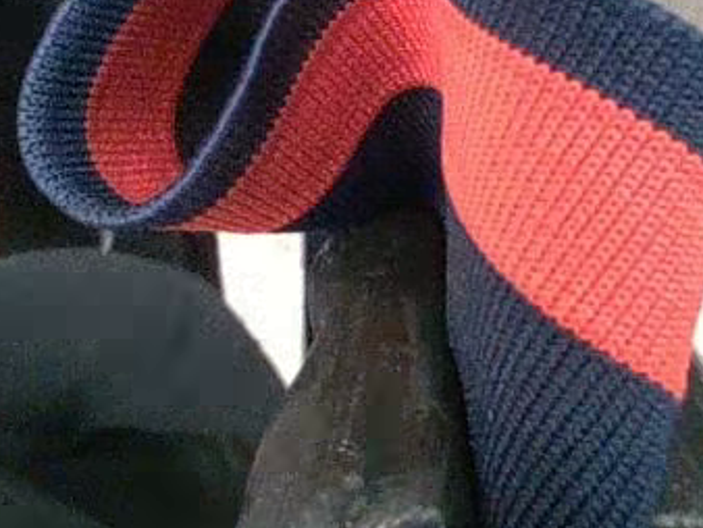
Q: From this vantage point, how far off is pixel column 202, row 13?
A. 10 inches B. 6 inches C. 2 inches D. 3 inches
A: D
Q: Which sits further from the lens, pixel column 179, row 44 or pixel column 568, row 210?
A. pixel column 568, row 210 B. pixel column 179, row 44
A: B
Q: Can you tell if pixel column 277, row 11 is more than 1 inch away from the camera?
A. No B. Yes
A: B
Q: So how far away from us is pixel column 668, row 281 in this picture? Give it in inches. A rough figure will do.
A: 2 inches
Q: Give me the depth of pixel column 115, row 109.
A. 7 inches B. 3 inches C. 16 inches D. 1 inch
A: B
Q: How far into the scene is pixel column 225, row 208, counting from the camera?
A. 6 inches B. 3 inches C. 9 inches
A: B
